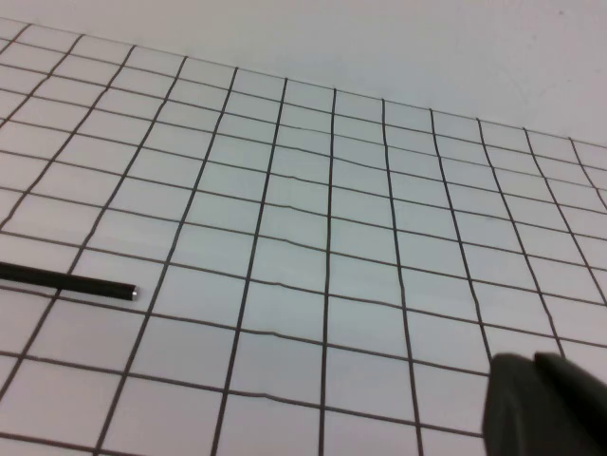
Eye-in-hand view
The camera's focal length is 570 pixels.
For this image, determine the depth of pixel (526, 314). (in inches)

17.5 inches.

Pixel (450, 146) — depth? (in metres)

0.617 metres.

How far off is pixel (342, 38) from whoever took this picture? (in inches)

23.8 inches.

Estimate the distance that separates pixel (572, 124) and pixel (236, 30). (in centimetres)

39.4 centimetres.

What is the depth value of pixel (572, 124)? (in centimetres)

66.7 centimetres.

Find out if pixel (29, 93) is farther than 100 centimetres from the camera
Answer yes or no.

No.

